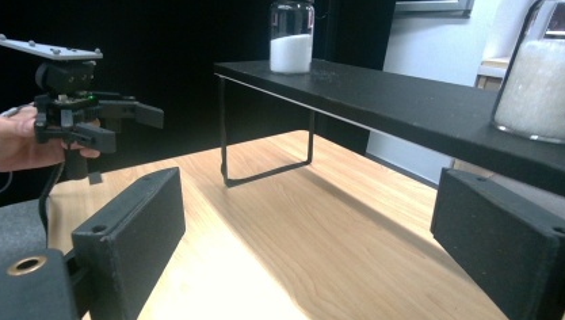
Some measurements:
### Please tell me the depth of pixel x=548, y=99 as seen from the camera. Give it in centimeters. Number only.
18.3

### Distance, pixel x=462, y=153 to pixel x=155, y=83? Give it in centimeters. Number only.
111.4

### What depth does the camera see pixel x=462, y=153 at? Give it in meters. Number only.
0.188

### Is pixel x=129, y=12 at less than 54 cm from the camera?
nope

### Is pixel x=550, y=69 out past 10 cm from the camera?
yep

